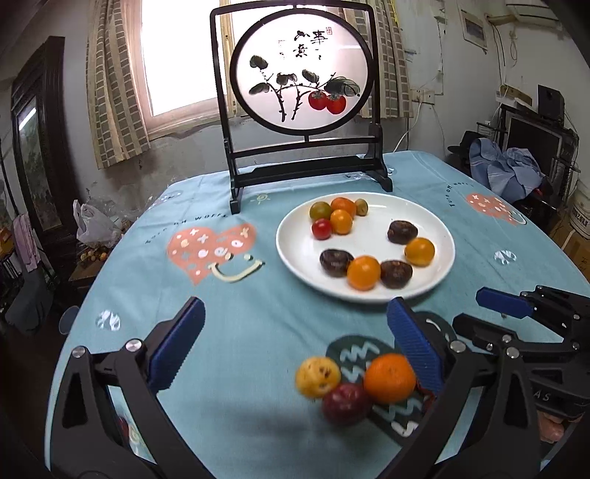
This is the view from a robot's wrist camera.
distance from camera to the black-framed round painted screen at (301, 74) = 38.6cm
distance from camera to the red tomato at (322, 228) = 33.3cm
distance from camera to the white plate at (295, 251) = 31.8cm
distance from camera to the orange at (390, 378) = 14.1cm
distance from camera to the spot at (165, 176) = 104.5cm
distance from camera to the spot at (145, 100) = 86.2cm
